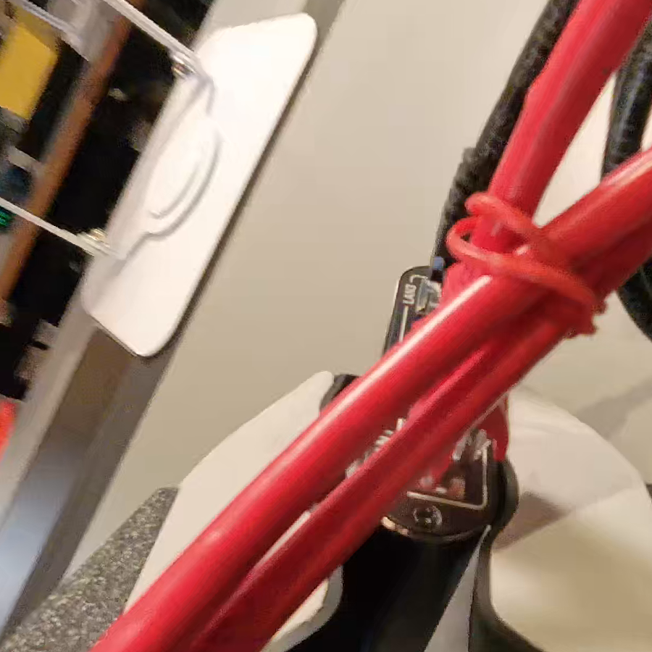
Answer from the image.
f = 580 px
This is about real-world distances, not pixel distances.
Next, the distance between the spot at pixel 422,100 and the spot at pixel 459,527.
24.1 centimeters.

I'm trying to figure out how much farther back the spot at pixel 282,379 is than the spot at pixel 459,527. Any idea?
19.6 centimeters.

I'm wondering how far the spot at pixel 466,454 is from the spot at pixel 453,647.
10.9 centimeters.

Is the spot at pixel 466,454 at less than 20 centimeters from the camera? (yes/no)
Yes.

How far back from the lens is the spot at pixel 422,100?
28.1 centimeters.

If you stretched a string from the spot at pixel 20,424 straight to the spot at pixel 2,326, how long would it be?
126.6 centimeters.

